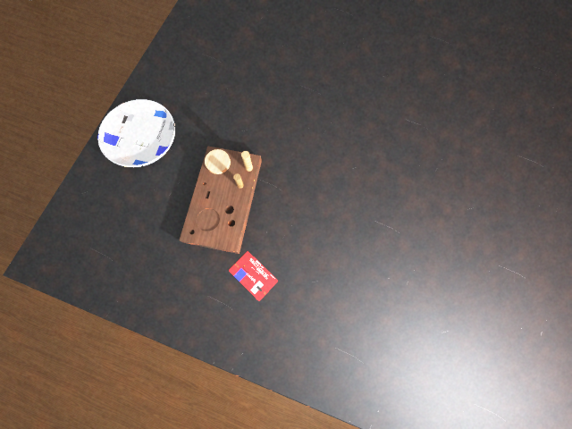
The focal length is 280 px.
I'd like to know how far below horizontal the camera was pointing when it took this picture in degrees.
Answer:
75
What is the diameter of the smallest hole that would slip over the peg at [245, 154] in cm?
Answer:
1.6
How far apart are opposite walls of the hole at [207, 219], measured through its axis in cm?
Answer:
4.7
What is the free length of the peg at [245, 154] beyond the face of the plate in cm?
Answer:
5.9
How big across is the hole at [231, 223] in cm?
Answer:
1.5
